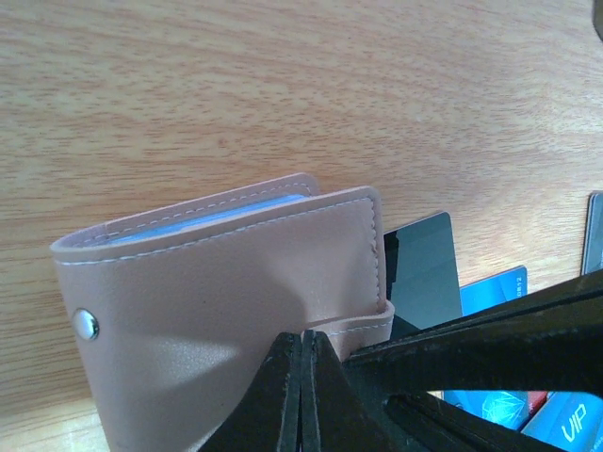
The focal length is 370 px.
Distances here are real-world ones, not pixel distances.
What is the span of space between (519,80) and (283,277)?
114 millimetres

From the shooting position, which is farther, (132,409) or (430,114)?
(430,114)

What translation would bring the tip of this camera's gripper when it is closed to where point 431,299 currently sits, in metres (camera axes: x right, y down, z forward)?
(0.045, -0.007, 0.032)

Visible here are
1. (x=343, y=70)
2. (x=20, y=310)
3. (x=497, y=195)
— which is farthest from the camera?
(x=497, y=195)

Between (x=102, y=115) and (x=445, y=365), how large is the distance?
90mm

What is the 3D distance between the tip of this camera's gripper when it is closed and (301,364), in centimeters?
1.8

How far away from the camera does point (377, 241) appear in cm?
10.2

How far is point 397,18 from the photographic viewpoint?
10.6cm

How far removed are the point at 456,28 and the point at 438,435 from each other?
11.6 centimetres

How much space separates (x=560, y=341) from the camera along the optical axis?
0.200 feet

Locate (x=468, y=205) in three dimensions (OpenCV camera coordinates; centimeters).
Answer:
(6.0, -0.6, 12.9)

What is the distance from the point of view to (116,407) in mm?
78

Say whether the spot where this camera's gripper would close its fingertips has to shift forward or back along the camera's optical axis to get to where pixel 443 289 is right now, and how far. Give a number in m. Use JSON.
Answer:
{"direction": "forward", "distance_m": 0.034}

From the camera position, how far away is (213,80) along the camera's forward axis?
8.6cm

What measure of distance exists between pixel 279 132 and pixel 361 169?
0.027 metres

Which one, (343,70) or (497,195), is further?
(497,195)

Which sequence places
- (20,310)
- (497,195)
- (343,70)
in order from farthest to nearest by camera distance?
(497,195) → (343,70) → (20,310)

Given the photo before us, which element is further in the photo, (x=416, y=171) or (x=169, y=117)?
(x=416, y=171)

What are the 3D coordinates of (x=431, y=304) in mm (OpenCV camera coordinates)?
(47, 28, 128)

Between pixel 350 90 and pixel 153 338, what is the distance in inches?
3.14

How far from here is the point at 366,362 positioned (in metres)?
0.092

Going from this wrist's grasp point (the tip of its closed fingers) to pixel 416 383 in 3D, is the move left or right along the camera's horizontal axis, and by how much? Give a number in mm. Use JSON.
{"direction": "right", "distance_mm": 26}

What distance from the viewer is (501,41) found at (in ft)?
0.410

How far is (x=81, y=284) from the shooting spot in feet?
0.232

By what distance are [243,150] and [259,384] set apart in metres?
0.054

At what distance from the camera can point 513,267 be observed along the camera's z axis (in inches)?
5.69

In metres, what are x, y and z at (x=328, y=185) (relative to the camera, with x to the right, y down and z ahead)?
(0.008, -0.011, 0.103)
